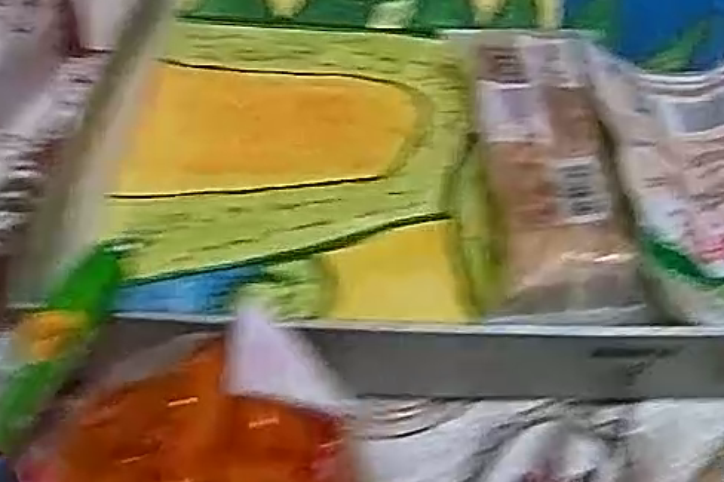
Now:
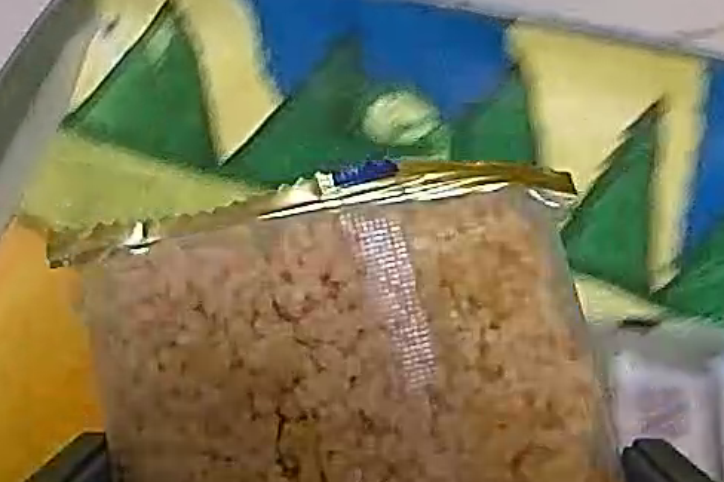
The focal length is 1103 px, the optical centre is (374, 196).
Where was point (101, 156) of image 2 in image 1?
[206, 28]
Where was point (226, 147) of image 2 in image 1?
[281, 12]
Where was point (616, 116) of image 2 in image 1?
out of view
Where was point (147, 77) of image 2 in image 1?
out of view
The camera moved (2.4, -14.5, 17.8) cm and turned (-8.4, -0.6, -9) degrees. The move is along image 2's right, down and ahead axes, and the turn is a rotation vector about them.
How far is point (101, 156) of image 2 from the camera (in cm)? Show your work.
Same point in image 1: (206, 28)
Lens distortion: small
With the camera's turn undone = (206, 28) rotated by (8.4, 0.6, 9) degrees = (254, -166)
Parallax in y = -166 - 156 = -322 px
Pixels from centre = -166 - 196 = -362 px
Depth = (focal length * move down - pixels from centre * move ahead) / parallax = (1103 * (-14.5) - (-362) * 17.8) / (-322) = (-15993.5 - (-6443.6)) / (-322) = -9549.9 / (-322) = 29.7 cm
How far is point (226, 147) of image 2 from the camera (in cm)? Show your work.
Same point in image 1: (281, 12)
Lens distortion: small
With the camera's turn undone = (281, 12) rotated by (8.4, 0.6, 9) degrees = (333, -171)
Parallax in y = -171 - 147 = -318 px
Pixels from centre = -171 - 196 = -367 px
Depth = (focal length * move down - pixels from centre * move ahead) / parallax = (1103 * (-14.5) - (-367) * 17.8) / (-318) = (-15993.5 - (-6532.6)) / (-318) = -9460.9 / (-318) = 29.8 cm
